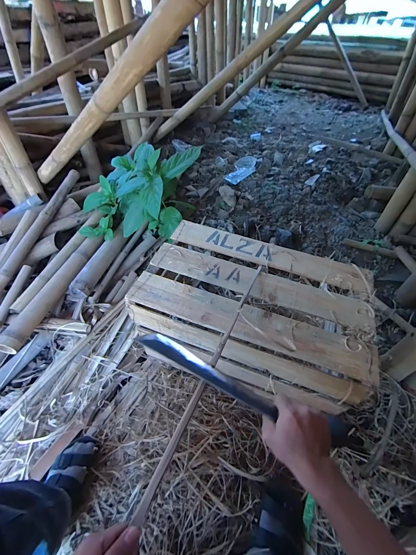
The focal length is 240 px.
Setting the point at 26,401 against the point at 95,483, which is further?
the point at 26,401

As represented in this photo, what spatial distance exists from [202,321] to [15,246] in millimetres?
909

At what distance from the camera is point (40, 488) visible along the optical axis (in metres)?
0.500

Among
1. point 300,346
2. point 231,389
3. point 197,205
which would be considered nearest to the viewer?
point 231,389

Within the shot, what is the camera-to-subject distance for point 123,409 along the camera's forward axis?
75.8cm

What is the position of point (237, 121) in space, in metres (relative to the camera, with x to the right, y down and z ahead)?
(0.287, -1.526, 2.366)

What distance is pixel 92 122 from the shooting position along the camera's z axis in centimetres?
80.2

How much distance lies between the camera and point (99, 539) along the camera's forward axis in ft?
0.837

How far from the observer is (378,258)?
1.210 metres

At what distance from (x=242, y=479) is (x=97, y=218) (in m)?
1.179

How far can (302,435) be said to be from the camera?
1.156 feet

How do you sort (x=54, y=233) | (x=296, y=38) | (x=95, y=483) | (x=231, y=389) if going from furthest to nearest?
(x=296, y=38) > (x=54, y=233) > (x=95, y=483) > (x=231, y=389)

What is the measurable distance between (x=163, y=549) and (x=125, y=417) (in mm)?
310

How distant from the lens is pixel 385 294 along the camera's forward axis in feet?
3.717

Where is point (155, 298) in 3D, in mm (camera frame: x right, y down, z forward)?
(-132, 52, 605)

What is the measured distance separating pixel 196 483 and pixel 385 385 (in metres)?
0.611

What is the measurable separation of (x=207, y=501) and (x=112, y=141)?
197.7cm

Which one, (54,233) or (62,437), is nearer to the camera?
(62,437)

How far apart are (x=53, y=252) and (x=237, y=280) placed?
891mm

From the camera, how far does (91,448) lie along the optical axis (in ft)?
2.184

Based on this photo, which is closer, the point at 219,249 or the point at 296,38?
the point at 219,249

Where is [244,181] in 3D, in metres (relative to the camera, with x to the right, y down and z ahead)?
(0.256, -0.671, 1.694)

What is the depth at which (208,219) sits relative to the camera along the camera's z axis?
1.460m
